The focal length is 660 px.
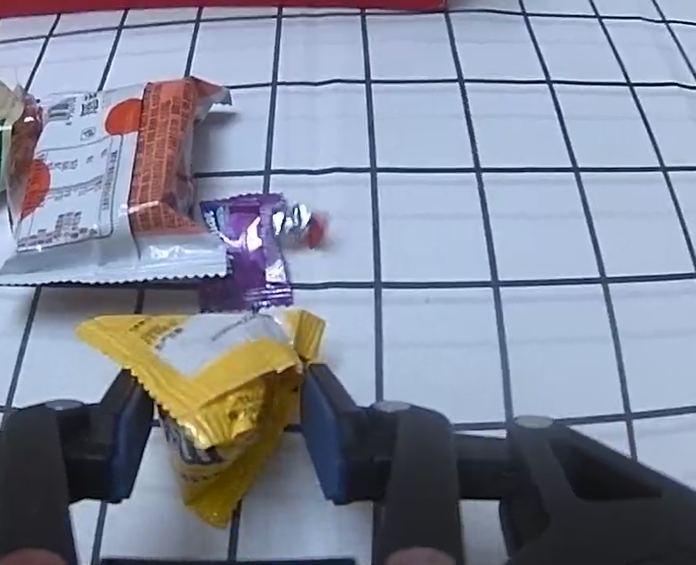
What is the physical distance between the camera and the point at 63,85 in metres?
0.262

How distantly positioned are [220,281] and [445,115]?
0.114 m

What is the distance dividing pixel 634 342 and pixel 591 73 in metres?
0.124

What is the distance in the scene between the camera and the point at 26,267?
0.613 feet

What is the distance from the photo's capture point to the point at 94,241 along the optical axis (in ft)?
0.606

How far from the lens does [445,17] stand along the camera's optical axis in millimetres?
279

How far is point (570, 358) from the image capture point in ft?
0.640

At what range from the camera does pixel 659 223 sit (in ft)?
0.722

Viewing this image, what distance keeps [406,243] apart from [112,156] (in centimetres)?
9.9

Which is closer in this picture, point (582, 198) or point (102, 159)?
point (102, 159)

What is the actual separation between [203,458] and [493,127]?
171 mm

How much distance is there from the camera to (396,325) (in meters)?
0.202

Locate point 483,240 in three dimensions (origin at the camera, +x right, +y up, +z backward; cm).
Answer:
(4.6, 1.3, -21.8)

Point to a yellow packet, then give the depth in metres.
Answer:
(216, 373), 0.127 metres

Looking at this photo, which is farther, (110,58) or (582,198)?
(110,58)

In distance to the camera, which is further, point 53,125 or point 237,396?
point 53,125

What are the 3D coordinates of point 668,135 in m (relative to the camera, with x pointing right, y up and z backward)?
(0.133, 0.055, -0.242)

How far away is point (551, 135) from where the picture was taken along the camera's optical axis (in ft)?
0.795
